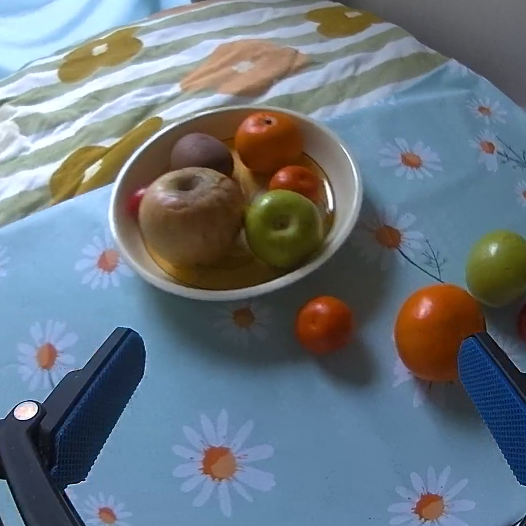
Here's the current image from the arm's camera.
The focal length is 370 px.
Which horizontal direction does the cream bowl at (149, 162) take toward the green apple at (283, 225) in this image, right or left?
right
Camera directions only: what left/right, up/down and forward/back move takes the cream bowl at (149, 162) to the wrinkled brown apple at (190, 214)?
68 mm to the right, 49 mm down and 91 mm back
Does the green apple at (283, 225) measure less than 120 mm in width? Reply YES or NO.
YES
